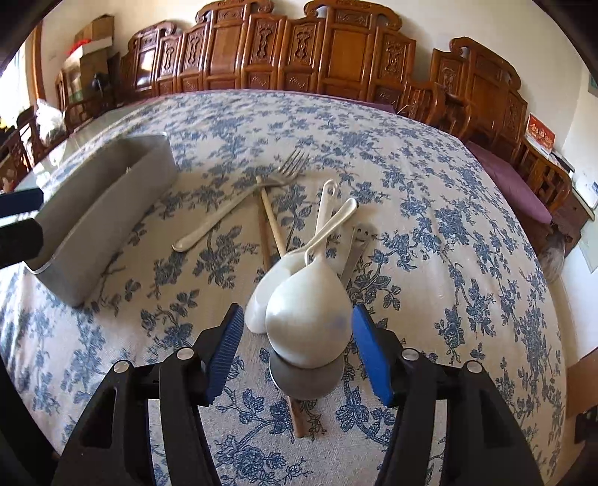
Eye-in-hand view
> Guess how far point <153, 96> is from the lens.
Approx. 1126mm.
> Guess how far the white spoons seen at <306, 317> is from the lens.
Approx. 120mm.
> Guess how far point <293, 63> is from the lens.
Approx. 927mm.
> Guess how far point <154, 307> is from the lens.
Approx. 142mm.
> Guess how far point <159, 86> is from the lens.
Approx. 1079mm.
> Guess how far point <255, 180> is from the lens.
Approx. 241mm.
